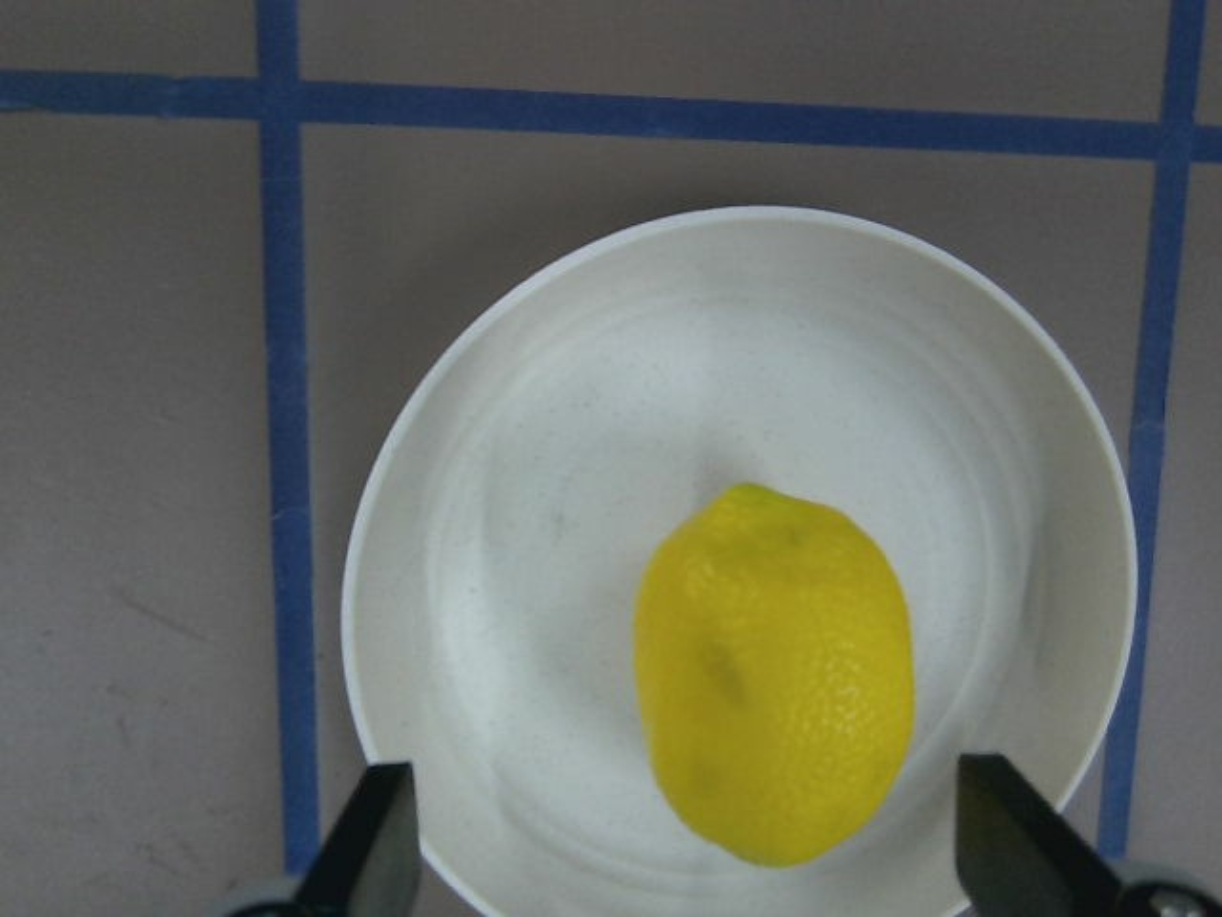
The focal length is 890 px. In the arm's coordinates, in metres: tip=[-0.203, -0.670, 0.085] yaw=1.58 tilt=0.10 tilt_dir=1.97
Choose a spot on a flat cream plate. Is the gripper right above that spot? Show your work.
Flat cream plate: at (535, 575)
Spot straight below the gripper: (655, 713)
Offset right in the image ≈ -0.025 m
Offset up in the image ≈ 0.021 m
Image right, in the arm's axes = (cos(yaw), sin(yaw)) = (cos(1.58), sin(1.58)) = (-0.009, 1.000)
Image up, in the arm's axes = (-sin(yaw), cos(yaw)) = (-1.000, -0.009)
Move = offset right × image right + offset up × image up = -0.025 × (-0.009, 1.000) + 0.021 × (-1.000, -0.009) = (-0.021, -0.025) m
Goal = tip + move = (-0.203, -0.670) + (-0.021, -0.025) = (-0.224, -0.695) m
Distance to move = √((-0.021)² + (-0.025)²) = 0.033 m
Lined up (within 0.02 m)? 0.033 ≥ 0.02, so no
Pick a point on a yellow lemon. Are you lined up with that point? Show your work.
Yellow lemon: at (772, 669)
Spot straight below the gripper: (655, 713)
Offset right in the image ≈ 0.022 m
Offset up in the image ≈ 0.013 m
Image right, in the arm's axes = (cos(yaw), sin(yaw)) = (cos(1.58), sin(1.58)) = (-0.009, 1.000)
Image up, in the arm's axes = (-sin(yaw), cos(yaw)) = (-1.000, -0.009)
Move = offset right × image right + offset up × image up = 0.022 × (-0.009, 1.000) + 0.013 × (-1.000, -0.009) = (-0.013, 0.022) m
Goal = tip + move = (-0.203, -0.670) + (-0.013, 0.022) = (-0.216, -0.648) m
Distance to move = √((-0.013)² + 0.022²) = 0.026 m
Lined up (within 0.02 m)? 0.026 ≥ 0.02, so no
